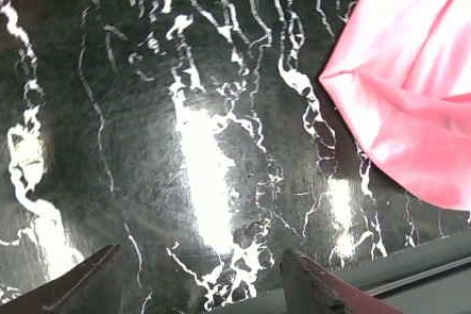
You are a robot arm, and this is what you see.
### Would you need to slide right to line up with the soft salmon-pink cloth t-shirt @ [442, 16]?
yes

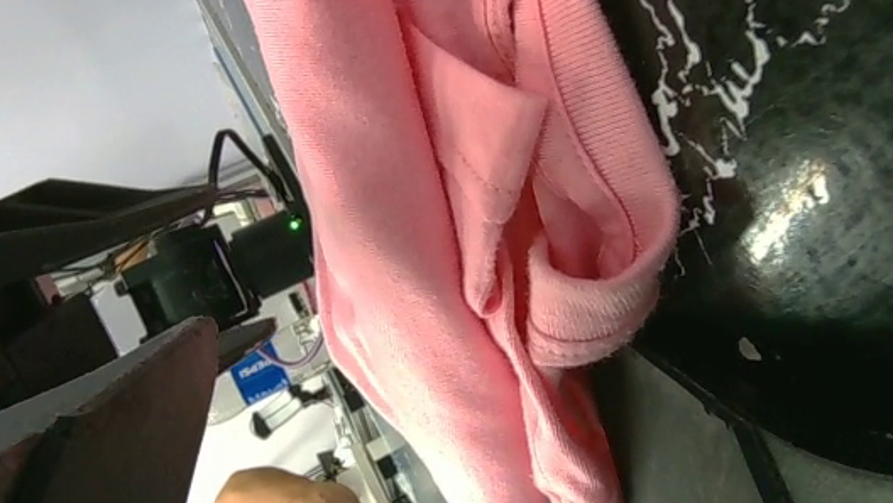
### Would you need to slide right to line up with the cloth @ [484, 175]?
yes

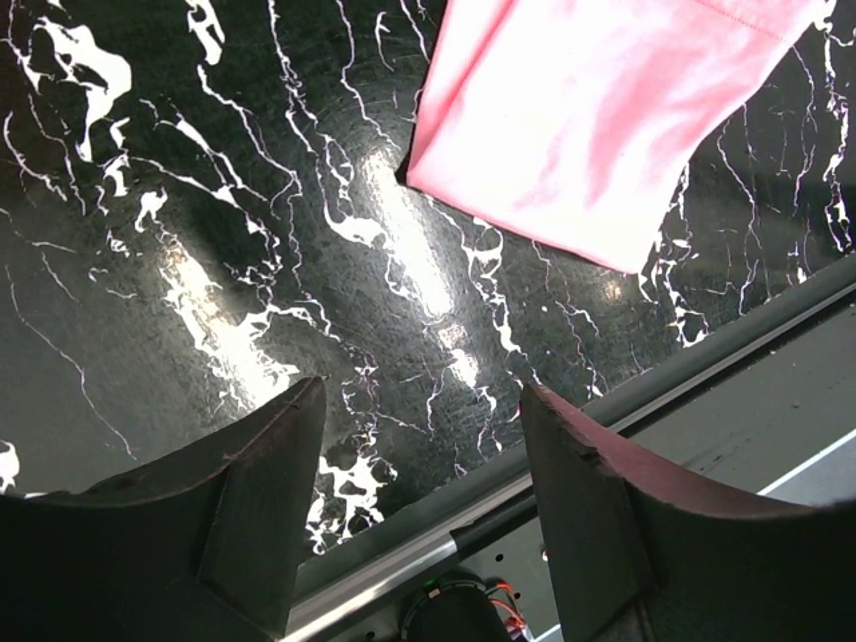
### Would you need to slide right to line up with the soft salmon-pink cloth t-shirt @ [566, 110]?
yes

